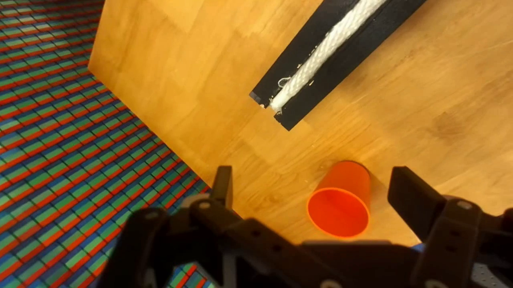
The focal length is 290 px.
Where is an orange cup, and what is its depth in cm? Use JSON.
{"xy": [339, 201], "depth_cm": 41.0}
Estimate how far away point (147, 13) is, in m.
0.447
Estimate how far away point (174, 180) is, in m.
0.880
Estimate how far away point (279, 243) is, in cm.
8.8
